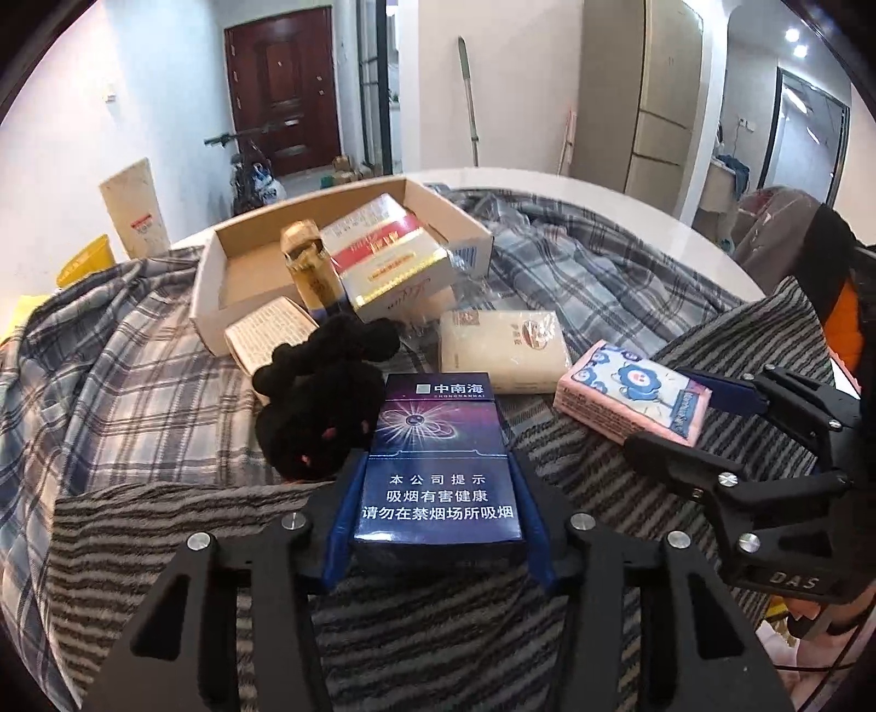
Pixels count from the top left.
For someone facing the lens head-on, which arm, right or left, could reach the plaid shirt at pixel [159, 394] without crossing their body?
right
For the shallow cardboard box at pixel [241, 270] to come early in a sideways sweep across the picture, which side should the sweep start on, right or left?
left
